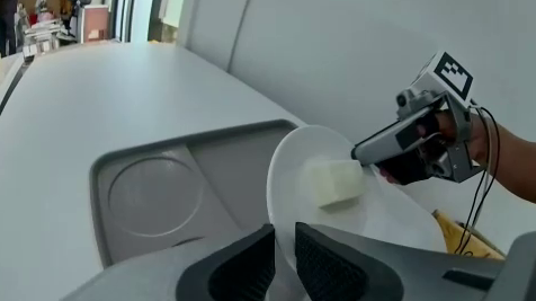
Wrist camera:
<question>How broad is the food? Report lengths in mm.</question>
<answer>35 millimetres.</answer>
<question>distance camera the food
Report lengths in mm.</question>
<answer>127 millimetres.</answer>
